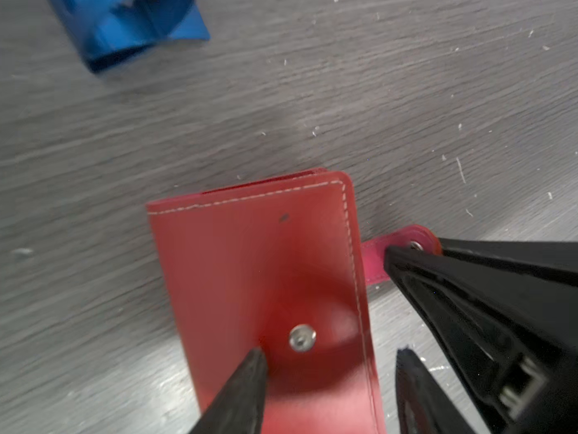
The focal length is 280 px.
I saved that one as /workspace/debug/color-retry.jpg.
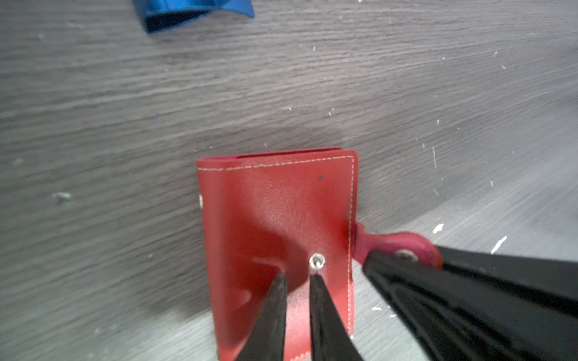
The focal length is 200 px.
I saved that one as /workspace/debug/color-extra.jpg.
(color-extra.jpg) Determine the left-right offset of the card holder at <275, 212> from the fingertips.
0.7 cm left
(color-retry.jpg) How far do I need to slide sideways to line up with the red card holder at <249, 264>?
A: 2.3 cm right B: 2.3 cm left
B
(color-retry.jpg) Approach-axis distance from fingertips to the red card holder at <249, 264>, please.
1.0 cm
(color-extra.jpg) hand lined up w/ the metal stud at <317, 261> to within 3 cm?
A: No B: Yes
B
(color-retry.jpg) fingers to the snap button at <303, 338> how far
1.3 cm
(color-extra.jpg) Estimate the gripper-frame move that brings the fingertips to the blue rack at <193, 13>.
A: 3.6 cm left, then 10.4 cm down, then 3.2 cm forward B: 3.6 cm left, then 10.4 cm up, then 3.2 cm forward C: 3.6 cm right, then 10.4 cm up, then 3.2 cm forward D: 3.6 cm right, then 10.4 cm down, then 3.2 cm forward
B
